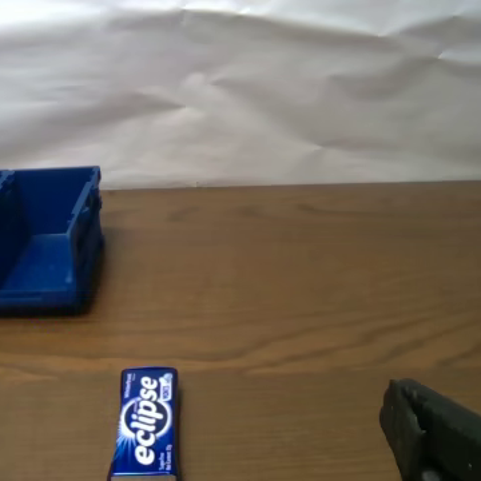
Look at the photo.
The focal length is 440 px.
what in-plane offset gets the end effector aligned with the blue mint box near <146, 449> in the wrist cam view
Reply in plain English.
The planar move that aligns the end effector with the blue mint box near <146, 449> is 2.3cm left and 14.4cm down.

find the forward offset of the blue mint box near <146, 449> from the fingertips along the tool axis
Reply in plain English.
Ignoring sideways offset, the blue mint box near <146, 449> is ahead of the fingertips along the approach axis by 8.8cm.

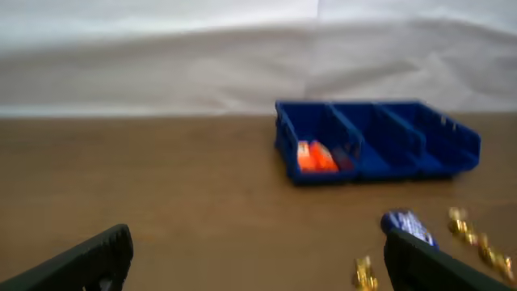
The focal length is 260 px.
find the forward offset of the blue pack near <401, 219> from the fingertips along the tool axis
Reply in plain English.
Ignoring sideways offset, the blue pack near <401, 219> is ahead of the fingertips along the approach axis by 18.4cm.

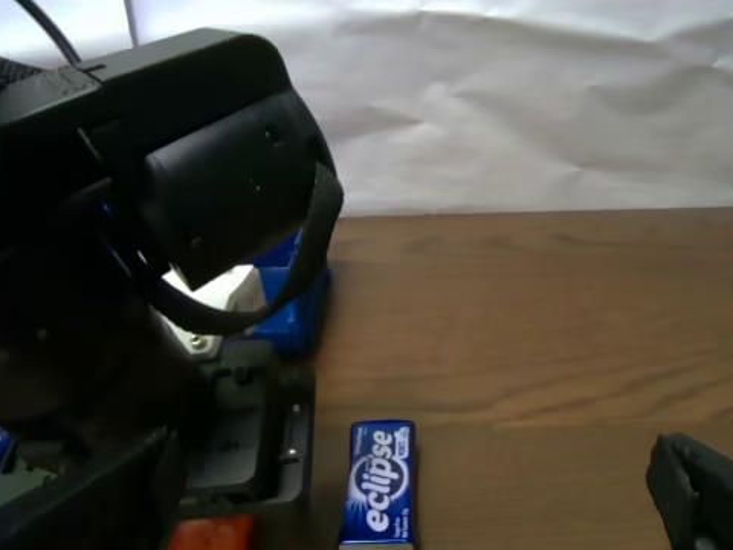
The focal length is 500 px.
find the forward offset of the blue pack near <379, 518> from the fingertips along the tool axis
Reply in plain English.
Ignoring sideways offset, the blue pack near <379, 518> is ahead of the fingertips along the approach axis by 8.5cm.

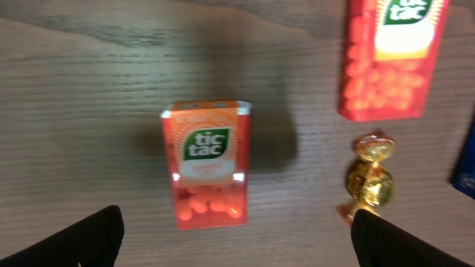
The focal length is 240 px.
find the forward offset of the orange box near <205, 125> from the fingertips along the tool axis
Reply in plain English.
Ignoring sideways offset, the orange box near <205, 125> is ahead of the fingertips along the approach axis by 2.5cm.

